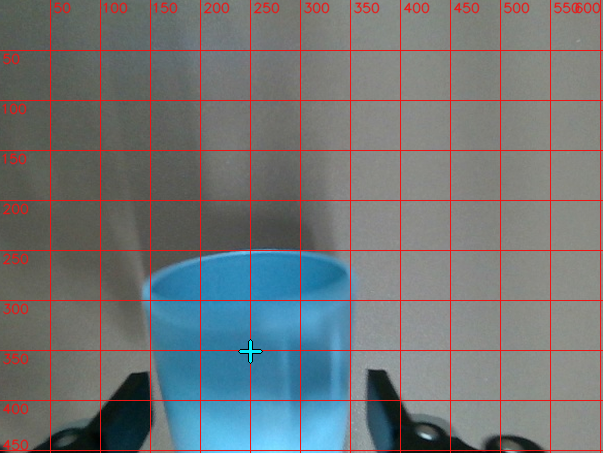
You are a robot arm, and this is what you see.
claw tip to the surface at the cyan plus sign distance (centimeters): 5.3
